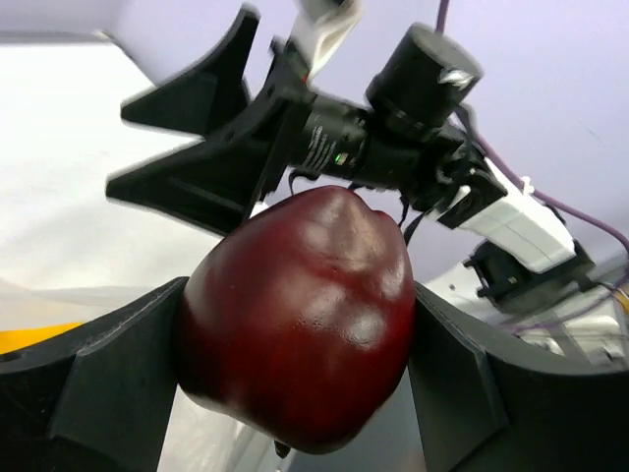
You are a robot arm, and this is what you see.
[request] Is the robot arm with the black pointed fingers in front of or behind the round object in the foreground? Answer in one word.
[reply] Behind
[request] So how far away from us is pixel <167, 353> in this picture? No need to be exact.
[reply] 120 mm
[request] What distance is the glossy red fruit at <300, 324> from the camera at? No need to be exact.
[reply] 96 mm
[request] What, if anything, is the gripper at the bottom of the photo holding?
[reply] It is holding a shiny, dark red, rounded object that looks like a fruit.
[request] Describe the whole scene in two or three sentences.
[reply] A shiny dark red fruit or fruit-like object is in the foreground, between the two dark fingers of a gripper. Behind it is a black and white robot arm with a black two-fingered gripper and a purplish cable. The background is pale and blurry, with a white surface on the left and a bit of yellow-orange at the left edge.
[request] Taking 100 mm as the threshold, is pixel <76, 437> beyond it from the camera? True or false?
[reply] false
